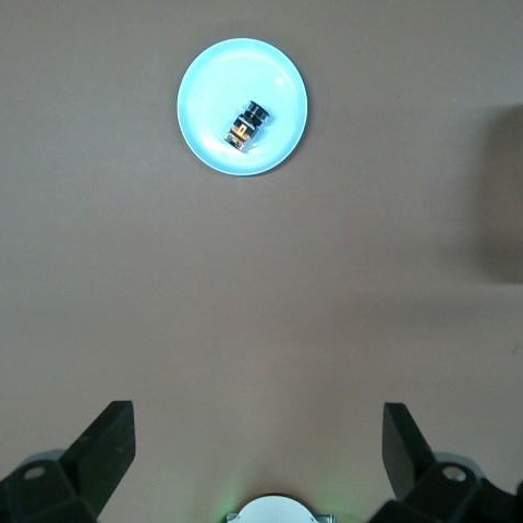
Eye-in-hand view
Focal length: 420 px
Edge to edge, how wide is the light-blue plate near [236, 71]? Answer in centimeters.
18.3 centimeters
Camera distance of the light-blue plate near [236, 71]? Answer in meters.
0.594 meters
